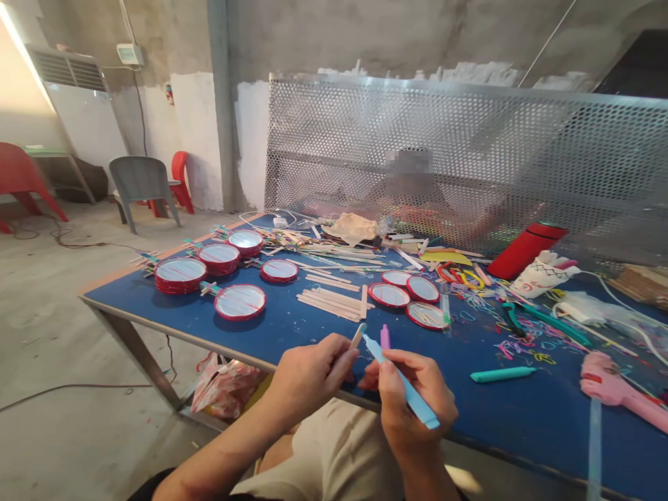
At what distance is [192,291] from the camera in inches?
13.66

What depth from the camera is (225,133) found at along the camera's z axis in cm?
200.7

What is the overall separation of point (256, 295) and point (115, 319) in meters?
0.305

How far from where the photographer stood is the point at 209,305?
1.074ft

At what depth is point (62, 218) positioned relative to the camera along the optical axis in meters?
1.786

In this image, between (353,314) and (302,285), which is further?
(302,285)

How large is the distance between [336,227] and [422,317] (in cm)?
38.7

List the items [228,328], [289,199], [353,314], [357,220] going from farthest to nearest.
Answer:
1. [289,199]
2. [357,220]
3. [353,314]
4. [228,328]

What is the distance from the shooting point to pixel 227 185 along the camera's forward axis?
2.396m

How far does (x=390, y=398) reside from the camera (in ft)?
0.647

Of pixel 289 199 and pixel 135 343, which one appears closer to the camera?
pixel 135 343

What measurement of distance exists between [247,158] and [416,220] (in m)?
2.158

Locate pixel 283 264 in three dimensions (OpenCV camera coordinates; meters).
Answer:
(-0.106, 0.037, 0.446)

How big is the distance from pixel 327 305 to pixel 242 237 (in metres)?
0.263

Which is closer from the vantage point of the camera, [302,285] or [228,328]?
[228,328]

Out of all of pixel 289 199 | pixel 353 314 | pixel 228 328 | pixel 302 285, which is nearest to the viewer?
pixel 228 328

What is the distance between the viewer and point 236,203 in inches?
104.94

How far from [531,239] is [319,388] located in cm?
62.1

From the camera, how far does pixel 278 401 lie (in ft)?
0.699

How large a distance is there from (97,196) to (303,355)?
3.778 meters

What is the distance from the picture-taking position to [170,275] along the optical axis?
317mm

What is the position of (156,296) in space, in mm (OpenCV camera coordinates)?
(-285, 97, 328)

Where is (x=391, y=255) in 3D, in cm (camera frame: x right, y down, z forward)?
(15.3, 1.6, 61.8)
